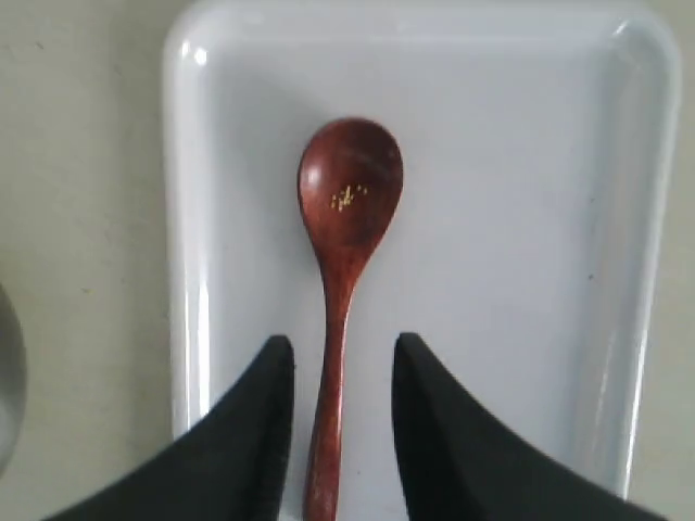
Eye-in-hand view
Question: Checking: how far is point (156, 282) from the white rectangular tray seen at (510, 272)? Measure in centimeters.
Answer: Estimated: 15.3 cm.

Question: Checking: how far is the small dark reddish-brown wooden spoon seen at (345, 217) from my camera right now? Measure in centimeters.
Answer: It's about 21.0 cm away.

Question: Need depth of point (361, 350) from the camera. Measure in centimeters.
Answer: About 23.7 cm from the camera.

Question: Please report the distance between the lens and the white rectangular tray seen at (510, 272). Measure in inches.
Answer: 9.1 in from the camera.

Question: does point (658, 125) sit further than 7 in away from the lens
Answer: Yes.

